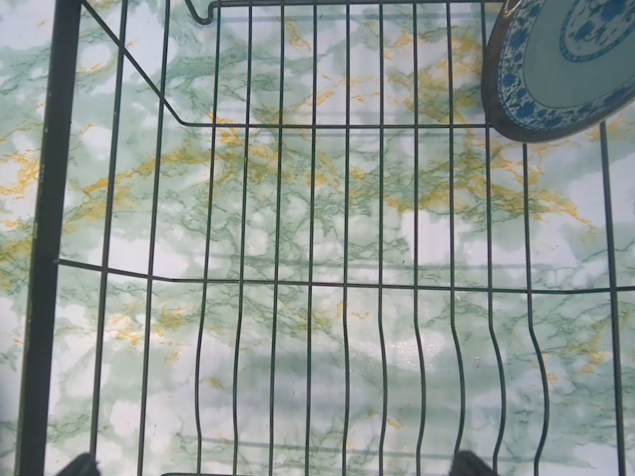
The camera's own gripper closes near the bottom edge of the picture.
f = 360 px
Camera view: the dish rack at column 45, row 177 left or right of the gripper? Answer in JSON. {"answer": "left"}
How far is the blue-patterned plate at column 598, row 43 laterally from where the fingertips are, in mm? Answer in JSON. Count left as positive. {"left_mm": -201}
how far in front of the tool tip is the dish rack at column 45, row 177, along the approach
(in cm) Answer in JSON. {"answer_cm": 9.0}
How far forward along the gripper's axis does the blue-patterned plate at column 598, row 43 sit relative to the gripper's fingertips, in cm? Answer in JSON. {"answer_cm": 19.3}
